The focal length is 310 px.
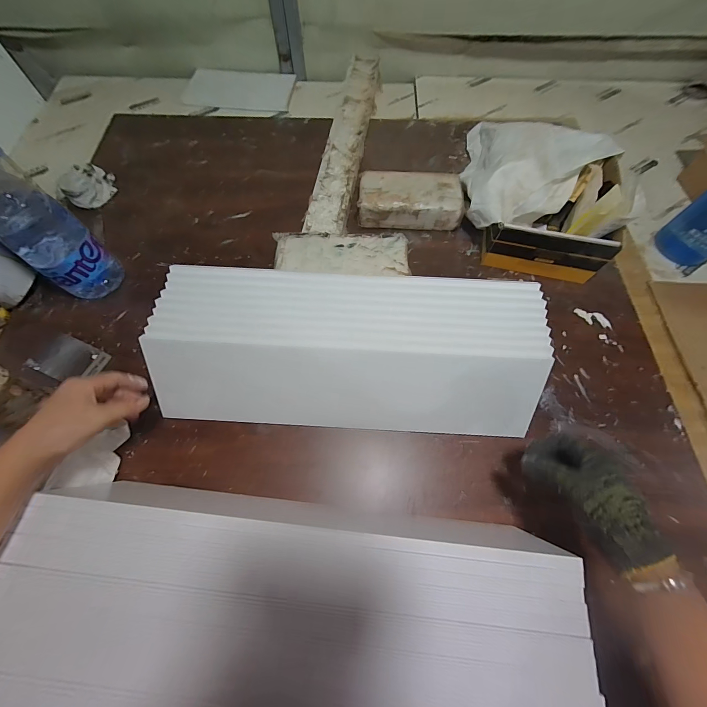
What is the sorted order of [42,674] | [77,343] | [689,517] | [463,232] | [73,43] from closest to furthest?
[42,674] < [689,517] < [77,343] < [463,232] < [73,43]

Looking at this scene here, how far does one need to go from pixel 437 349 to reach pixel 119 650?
1.655 ft

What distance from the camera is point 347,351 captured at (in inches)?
19.99

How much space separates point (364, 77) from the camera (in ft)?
2.710

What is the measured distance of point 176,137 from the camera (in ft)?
2.624

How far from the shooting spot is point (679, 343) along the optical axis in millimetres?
573

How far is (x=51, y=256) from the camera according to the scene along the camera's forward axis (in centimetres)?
51.1

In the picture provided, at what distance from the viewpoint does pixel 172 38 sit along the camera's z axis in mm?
908

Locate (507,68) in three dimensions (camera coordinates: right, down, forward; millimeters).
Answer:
(462, -855, 930)

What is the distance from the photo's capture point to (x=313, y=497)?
0.477 m

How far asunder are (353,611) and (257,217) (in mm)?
705

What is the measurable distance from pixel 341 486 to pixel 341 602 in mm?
186

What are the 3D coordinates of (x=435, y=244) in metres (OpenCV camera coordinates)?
(0.172, -0.230, 0.650)

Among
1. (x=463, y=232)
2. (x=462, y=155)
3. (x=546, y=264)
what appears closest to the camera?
(x=546, y=264)

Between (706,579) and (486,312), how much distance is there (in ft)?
1.525

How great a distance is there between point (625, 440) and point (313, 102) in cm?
107.8

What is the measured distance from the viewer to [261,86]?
102.1 cm

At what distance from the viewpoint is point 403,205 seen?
61.5cm

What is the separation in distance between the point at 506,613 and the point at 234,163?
3.095 feet

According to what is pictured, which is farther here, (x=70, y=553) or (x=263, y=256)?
(x=263, y=256)

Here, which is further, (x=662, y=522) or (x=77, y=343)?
(x=77, y=343)

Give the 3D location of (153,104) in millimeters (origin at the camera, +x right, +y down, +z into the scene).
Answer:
(-562, -698, 869)
